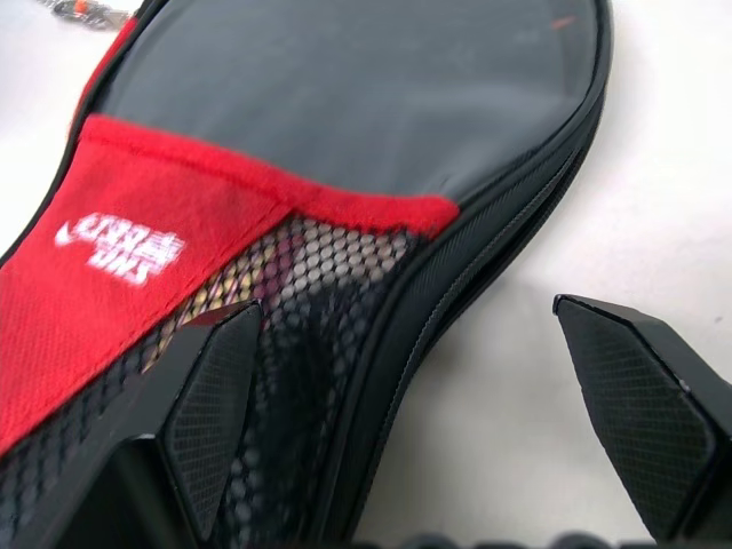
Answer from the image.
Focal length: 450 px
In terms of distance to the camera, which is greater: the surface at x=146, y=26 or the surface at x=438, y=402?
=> surface at x=146, y=26
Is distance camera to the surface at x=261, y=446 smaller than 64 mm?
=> no
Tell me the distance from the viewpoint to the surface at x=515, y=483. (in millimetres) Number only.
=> 106
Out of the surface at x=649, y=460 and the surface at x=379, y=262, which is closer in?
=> surface at x=649, y=460
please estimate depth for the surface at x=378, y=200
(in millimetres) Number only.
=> 112
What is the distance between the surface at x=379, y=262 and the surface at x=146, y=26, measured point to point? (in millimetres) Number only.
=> 172
